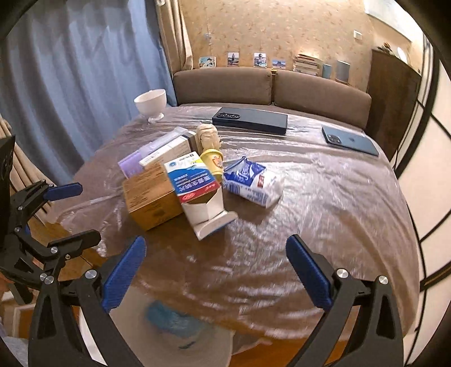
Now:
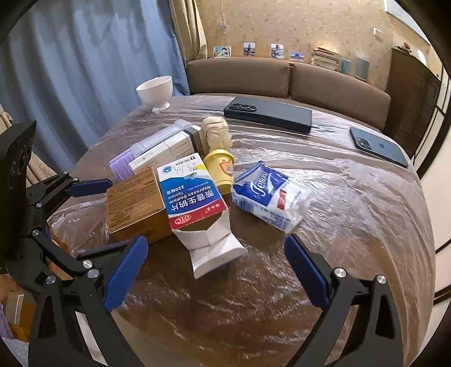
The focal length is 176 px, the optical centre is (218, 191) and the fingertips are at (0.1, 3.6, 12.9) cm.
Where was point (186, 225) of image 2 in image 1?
[191, 199]
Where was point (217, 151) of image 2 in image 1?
[209, 150]
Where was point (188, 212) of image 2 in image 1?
[192, 191]
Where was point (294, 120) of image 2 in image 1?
[271, 124]
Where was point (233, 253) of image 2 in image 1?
[227, 217]
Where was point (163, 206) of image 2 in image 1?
[173, 189]
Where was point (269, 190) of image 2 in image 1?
[250, 176]
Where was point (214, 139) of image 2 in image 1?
[207, 141]
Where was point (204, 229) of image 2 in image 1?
[204, 202]
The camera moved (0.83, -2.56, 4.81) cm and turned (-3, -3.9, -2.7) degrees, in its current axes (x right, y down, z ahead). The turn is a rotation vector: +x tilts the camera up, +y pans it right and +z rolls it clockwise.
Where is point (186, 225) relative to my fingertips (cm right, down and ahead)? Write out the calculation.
Same point in image 1: (191, 199)
Lens distortion: small
Without the rotation = (191, 199) rotated by (3, 3.9, 2.7) degrees = (203, 189)
Shift in y = 189 - 225 = -36 px
Pixels from centre = 189 - 191 = -2 px
Depth = (focal length * move down - pixels from centre * move ahead) / shift = (176 * (-2.56) - (-2) * 4.81) / (-36) = (-450.56 - (-9.62)) / (-36) = -440.94 / (-36) = 12.2 cm
Right of the camera = (x - centre x) * depth / focal length = (186 - 218) * 12.2 / 176 = -2.2 cm
Down from the camera = (y - centre y) * depth / focal length = (225 - 191) * 12.2 / 176 = 2.4 cm
From the fingertips = (right, down, depth) - fingertips = (-2.2, 2.4, 12.2) - (0.1, 3.6, 12.9) = (-2.3, -1.2, -0.7) cm
Between the fingers? maybe
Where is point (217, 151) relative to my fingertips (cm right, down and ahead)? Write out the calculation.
Same point in image 1: (209, 150)
Lens distortion: small
Without the rotation = (209, 150) rotated by (3, 3.9, 2.7) degrees = (223, 140)
Shift in y = 140 - 151 = -11 px
Pixels from centre = 140 - 191 = -51 px
Depth = (focal length * move down - pixels from centre * move ahead) / shift = (176 * (-2.56) - (-51) * 4.81) / (-11) = (-450.56 - (-245.31)) / (-11) = -205.25 / (-11) = 18.7 cm
Right of the camera: about -0.1 cm
Down from the camera: about -4.4 cm
From the fingertips = (right, down, depth) - fingertips = (-0.1, -4.4, 18.7) - (0.1, 3.6, 12.9) = (-0.2, -8.0, 5.8) cm
Between the fingers? no
